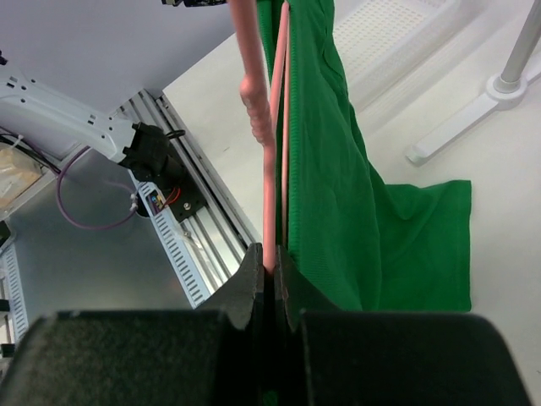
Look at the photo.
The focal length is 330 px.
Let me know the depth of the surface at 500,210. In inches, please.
18.5
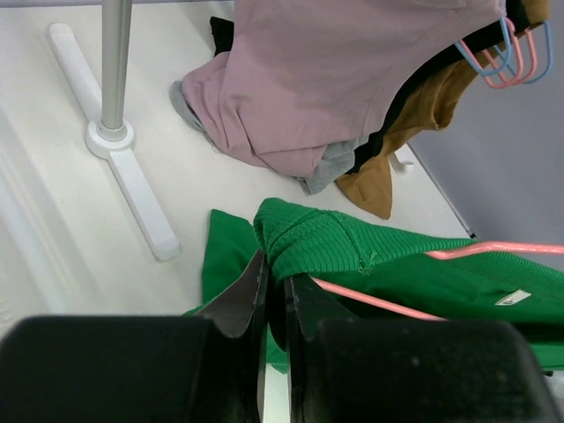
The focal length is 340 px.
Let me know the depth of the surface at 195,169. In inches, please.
19.9
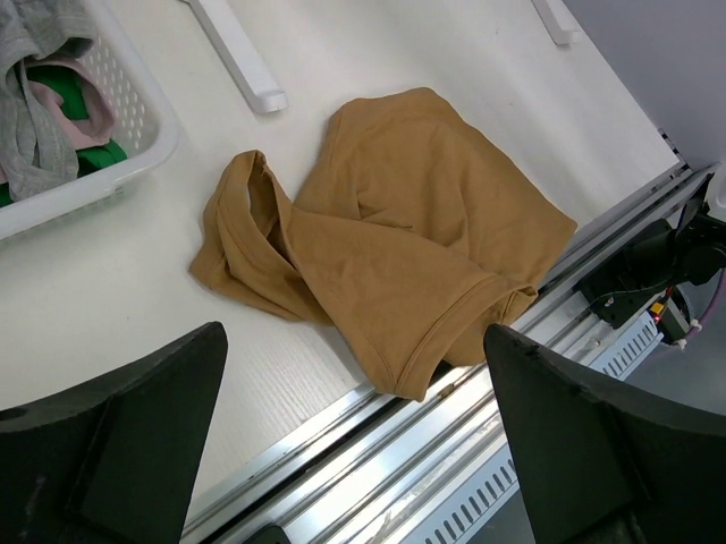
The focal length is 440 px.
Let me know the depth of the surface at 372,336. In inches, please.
15.3
